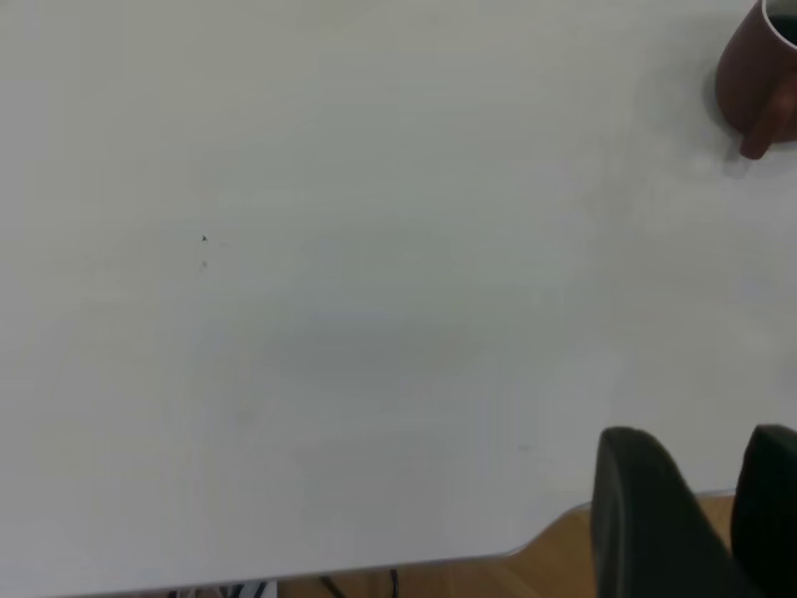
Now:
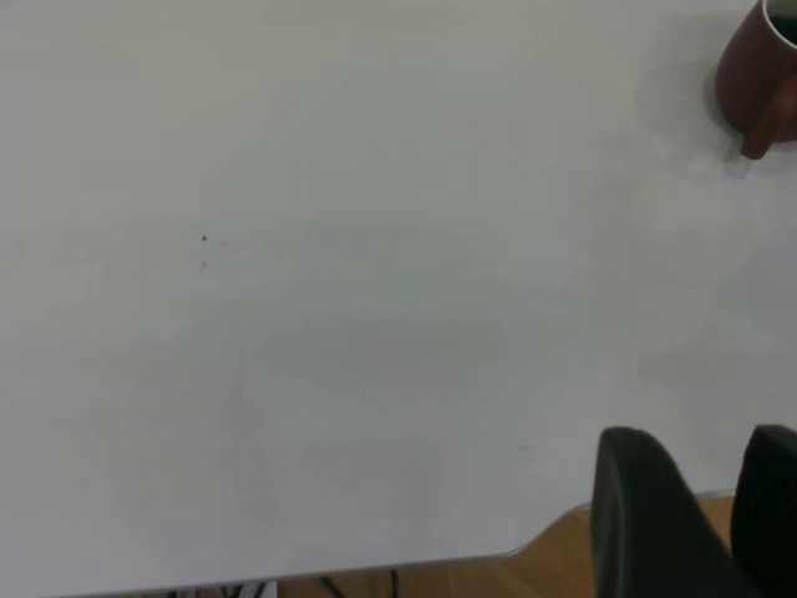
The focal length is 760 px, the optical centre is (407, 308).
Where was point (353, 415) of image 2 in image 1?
[352, 415]
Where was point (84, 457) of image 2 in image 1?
[83, 458]
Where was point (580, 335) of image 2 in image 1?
[580, 336]
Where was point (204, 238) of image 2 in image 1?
[204, 238]
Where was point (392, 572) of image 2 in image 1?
[392, 572]
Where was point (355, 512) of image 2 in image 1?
[354, 513]
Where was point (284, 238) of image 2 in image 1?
[284, 239]
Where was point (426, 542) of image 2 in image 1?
[425, 542]
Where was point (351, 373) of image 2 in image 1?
[351, 373]
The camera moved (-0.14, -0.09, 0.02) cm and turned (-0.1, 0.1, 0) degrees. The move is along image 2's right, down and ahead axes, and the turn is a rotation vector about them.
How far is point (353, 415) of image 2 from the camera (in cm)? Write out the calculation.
Same point in image 1: (352, 415)
Lens distortion: small
Corrected for the turn = (352, 415) rotated by (0.1, -0.1, 0) degrees = (351, 414)
Parallax in x = 351 - 353 = -2 px, too small to triangulate
Estimated depth ≈ 48.4 cm
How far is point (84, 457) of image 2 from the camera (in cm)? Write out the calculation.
Same point in image 1: (83, 458)
Lens distortion: small
Corrected for the turn = (83, 458) rotated by (0.1, -0.1, 0) degrees = (82, 457)
Parallax in x = 82 - 84 = -2 px, too small to triangulate
Estimated depth ≈ 47.3 cm
